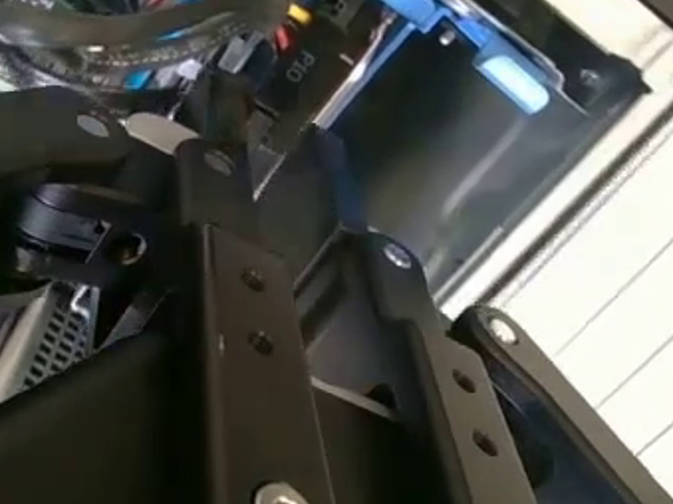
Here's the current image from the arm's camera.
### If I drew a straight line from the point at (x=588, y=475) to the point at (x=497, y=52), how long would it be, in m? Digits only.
0.092

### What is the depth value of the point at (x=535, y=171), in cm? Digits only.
18.7

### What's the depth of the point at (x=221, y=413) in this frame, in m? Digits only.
0.074

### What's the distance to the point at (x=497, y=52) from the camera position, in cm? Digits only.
16.6

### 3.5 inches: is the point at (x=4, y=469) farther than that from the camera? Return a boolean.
false

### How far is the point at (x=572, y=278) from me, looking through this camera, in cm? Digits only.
37.7

